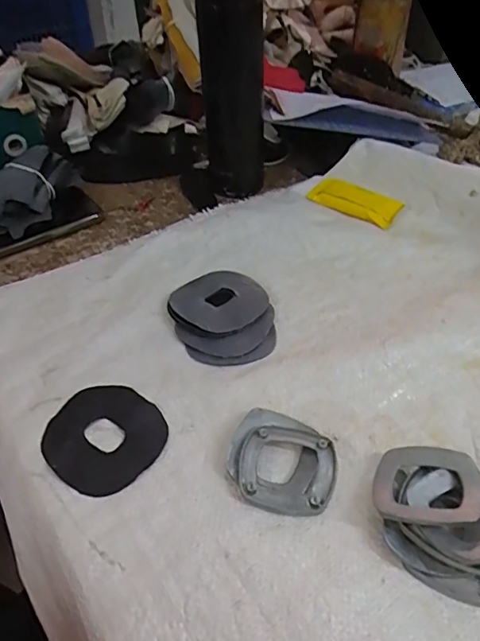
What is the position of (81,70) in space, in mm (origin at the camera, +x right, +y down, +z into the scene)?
(-242, -381, 748)

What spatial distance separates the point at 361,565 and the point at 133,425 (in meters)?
0.173

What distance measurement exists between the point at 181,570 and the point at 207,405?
117mm

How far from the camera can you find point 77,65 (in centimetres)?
73.5

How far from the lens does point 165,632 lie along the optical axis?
26.0 centimetres

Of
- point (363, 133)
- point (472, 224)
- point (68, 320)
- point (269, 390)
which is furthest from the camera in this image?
point (363, 133)

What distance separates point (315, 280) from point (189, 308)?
0.130m

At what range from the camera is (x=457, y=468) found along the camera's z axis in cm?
30.1

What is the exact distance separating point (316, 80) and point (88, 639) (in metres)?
0.730

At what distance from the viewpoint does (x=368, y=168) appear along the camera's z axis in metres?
0.591

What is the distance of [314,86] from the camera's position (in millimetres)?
720

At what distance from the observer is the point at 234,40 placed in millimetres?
492

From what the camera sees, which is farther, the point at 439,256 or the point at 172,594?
the point at 439,256

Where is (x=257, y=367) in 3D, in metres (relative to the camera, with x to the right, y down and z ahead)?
(0.014, 0.037, 0.388)

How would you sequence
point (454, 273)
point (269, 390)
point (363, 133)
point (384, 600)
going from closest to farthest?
point (384, 600) → point (269, 390) → point (454, 273) → point (363, 133)

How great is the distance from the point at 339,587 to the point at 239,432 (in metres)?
0.111

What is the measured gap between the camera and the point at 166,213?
1.866ft

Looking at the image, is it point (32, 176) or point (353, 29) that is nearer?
point (32, 176)

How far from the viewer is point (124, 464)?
0.327 metres

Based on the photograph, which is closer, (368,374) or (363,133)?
(368,374)

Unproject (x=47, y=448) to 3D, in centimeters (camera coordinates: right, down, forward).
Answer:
(-13.1, 8.7, 33.3)

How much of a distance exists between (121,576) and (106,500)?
0.155ft

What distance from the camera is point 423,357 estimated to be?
0.388 m
